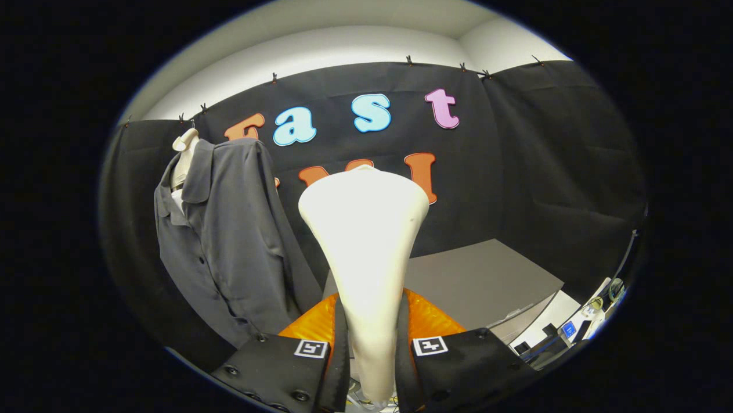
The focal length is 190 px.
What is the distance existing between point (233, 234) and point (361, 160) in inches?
30.74

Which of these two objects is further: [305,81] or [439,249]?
[439,249]

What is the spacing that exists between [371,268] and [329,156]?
0.93 m

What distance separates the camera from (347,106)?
0.89 m

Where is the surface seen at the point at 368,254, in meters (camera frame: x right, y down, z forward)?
(0.001, 0.034, 0.114)

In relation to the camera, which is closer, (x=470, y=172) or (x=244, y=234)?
(x=244, y=234)

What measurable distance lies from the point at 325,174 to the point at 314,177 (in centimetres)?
6.0

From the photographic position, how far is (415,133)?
0.95m

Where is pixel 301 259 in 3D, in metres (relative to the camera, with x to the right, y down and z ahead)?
(-0.143, 0.133, 0.376)

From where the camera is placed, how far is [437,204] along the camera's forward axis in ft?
3.48

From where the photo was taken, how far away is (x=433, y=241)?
111.4 cm

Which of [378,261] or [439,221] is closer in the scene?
[378,261]

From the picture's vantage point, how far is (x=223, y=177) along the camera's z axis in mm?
292

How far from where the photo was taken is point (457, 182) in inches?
40.52

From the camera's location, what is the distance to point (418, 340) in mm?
65

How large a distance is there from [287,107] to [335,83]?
0.32 metres

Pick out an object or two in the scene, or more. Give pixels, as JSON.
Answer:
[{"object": "black cloth wall", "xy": [547, 172]}, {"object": "dark grey shirt", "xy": [228, 241]}, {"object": "grey desk", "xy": [483, 282]}, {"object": "pale hanger", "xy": [184, 154]}]

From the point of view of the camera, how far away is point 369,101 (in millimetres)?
883
